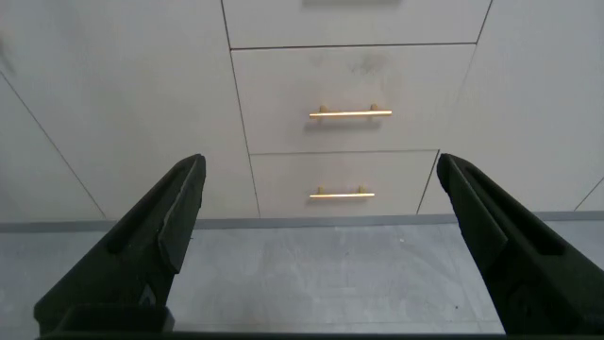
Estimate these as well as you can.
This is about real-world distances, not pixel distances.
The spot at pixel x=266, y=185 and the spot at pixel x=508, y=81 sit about fifty-four centimetres from each other.
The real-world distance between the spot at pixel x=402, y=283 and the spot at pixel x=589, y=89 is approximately fifty-four centimetres.
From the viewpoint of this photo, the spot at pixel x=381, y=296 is seventy centimetres away.
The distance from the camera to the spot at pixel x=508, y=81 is fifty-seven centimetres.
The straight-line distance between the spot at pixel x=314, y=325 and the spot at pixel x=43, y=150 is sixty-nine centimetres.
